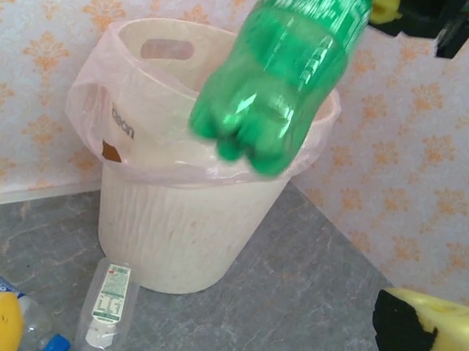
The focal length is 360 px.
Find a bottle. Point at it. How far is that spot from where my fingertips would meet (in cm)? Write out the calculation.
Where the fingertips would meet: pixel (194, 309), depth ≈ 9.4 cm
Bottle: pixel (256, 105), depth ≈ 17.1 cm
Ahead = object depth − fingertip depth = 17.1 − 9.4 = 7.7 cm
Right of the fingertips ≈ 3.0 cm
Down from the fingertips ≈ -6.8 cm
Straight-line distance = √(ahead² + right² + down²) = √(7.7² + 3.0² + (-6.8)²) = 10.7 cm
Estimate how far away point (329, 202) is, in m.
0.822
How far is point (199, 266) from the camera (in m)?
0.467
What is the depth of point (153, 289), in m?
0.496
